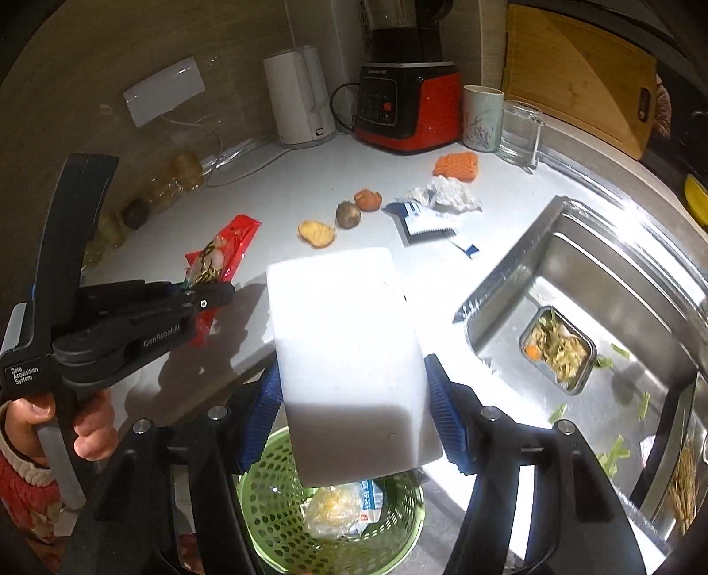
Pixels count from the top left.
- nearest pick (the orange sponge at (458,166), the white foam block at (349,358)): The white foam block
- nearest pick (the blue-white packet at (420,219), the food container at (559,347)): The blue-white packet
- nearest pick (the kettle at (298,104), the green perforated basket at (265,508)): The green perforated basket
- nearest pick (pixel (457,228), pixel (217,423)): Pixel (217,423)
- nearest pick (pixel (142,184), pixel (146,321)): Pixel (146,321)
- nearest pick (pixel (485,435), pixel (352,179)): Pixel (485,435)
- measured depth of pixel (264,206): 0.436m
